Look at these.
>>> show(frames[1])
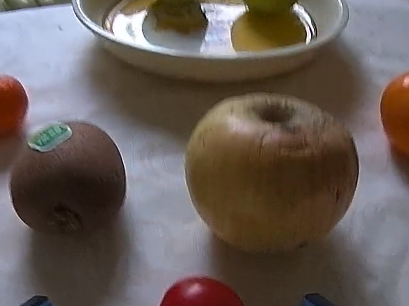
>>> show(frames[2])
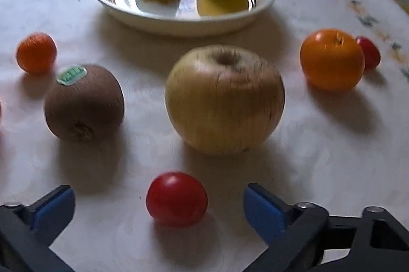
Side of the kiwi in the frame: left.
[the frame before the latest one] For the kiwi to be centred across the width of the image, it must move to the right.
